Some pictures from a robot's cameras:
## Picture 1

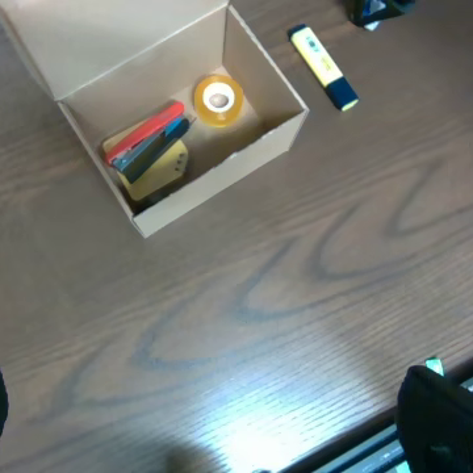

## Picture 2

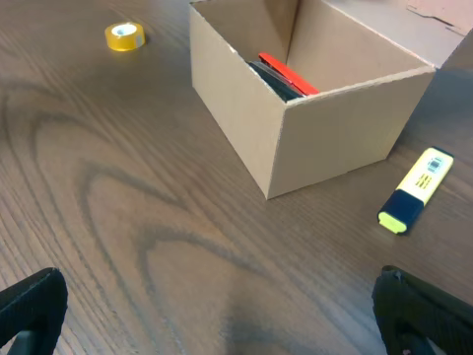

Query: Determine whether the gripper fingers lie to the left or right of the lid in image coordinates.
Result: left
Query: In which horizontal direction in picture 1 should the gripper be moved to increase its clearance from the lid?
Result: right
